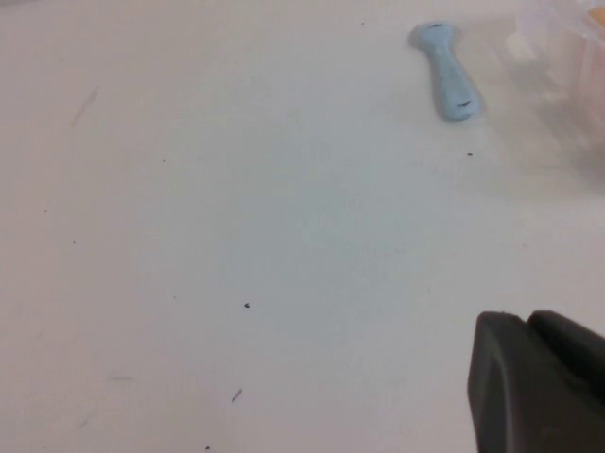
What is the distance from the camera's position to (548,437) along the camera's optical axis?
68mm

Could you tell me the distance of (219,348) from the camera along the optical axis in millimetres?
288

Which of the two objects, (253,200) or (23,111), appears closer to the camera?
(253,200)

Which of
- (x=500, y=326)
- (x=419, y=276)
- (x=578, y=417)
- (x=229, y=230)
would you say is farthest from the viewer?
(x=229, y=230)

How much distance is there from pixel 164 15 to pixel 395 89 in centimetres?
32.2

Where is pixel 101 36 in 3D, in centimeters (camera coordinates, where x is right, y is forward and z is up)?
(-21.6, 61.8, 20.9)

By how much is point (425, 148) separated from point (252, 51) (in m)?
0.229

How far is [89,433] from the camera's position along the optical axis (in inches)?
10.43

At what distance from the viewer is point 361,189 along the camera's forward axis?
0.361 metres

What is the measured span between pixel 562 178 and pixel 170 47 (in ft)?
1.291

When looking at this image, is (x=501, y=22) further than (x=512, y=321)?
Yes

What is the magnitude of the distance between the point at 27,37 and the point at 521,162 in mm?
567

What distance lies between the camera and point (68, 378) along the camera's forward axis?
11.45 inches

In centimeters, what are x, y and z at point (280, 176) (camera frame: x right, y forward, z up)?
(-1.6, 38.5, 3.8)

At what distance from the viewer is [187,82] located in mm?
506

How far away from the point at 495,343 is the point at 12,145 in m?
0.467

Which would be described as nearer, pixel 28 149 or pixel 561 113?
pixel 561 113

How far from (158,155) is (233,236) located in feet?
0.391

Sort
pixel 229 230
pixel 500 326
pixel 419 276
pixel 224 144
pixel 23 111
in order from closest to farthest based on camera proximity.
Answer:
pixel 500 326, pixel 419 276, pixel 229 230, pixel 224 144, pixel 23 111

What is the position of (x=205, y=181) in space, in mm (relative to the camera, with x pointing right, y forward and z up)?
(-68, 394, 35)

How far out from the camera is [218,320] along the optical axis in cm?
30.1

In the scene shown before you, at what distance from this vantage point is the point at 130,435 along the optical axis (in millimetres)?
261

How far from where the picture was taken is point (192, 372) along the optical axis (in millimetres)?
280
